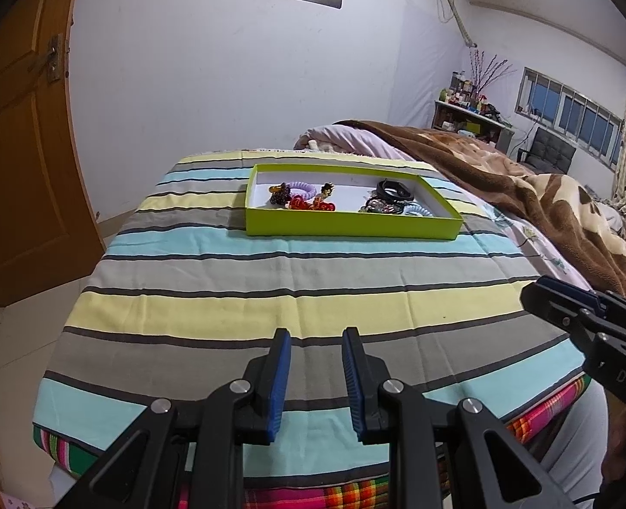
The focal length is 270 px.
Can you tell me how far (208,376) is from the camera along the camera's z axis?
0.518 feet

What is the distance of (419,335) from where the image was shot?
7.99 inches

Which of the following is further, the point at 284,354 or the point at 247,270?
the point at 247,270

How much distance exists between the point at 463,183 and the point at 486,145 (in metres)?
1.16

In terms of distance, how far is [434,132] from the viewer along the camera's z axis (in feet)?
3.43

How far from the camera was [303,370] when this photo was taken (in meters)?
0.17

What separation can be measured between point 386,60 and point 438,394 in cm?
205.7

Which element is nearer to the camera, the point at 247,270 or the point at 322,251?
the point at 247,270

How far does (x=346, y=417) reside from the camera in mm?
145

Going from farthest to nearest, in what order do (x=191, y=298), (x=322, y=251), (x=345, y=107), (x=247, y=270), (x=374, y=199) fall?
1. (x=345, y=107)
2. (x=374, y=199)
3. (x=322, y=251)
4. (x=247, y=270)
5. (x=191, y=298)

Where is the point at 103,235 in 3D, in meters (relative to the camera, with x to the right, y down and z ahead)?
(-1.095, -0.114, 1.064)

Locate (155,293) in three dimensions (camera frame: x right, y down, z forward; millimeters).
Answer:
(-144, 34, 210)

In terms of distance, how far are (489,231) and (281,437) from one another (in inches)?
16.07

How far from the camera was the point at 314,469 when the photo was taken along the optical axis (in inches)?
4.50

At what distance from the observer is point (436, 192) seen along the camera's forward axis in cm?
37.6

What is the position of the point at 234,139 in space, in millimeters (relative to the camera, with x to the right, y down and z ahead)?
(-422, -622, 1295)

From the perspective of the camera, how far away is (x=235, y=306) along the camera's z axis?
21.1cm

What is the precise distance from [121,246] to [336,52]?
1.64 meters

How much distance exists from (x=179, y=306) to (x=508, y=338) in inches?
12.23

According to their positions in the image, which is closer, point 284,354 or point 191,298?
point 284,354

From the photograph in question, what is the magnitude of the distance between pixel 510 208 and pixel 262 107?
1265mm

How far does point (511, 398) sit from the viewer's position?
0.485 feet

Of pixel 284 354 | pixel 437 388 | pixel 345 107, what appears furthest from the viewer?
pixel 345 107
